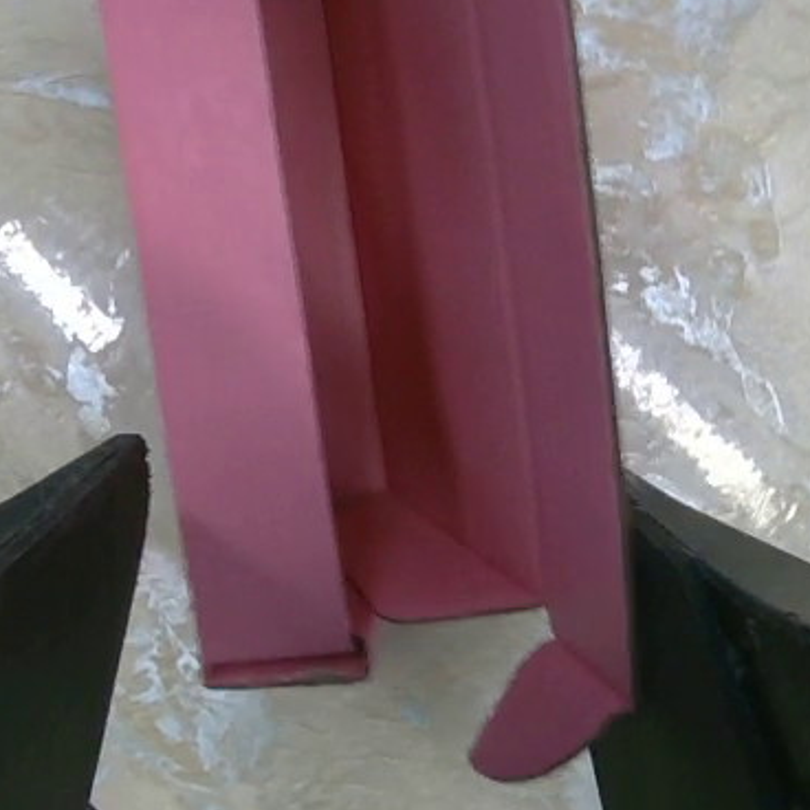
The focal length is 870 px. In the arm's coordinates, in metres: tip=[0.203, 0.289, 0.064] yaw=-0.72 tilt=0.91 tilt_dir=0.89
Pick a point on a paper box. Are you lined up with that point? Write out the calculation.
Paper box: at (419, 203)
Where the gripper would land if lowered vertically: (339, 451)
Offset right in the picture: about 0.013 m
Offset up in the picture: about 0.042 m
Picture right, in the arm's axes = (cos(yaw), sin(yaw)) = (cos(-0.72), sin(-0.72)) = (0.752, -0.659)
Picture up, in the arm's axes = (-sin(yaw), cos(yaw)) = (0.659, 0.752)
Move = offset right * picture right + offset up * picture up = 0.013 * (0.752, -0.659) + 0.042 * (0.659, 0.752) = (0.037, 0.023) m
Target = tip + move = (0.203, 0.289) + (0.037, 0.023) = (0.240, 0.312) m
Distance to move = sqrt(0.037^2 + 0.023^2) = 0.044 m
Lined up (within 0.02 m)? 0.044 >= 0.02, so no
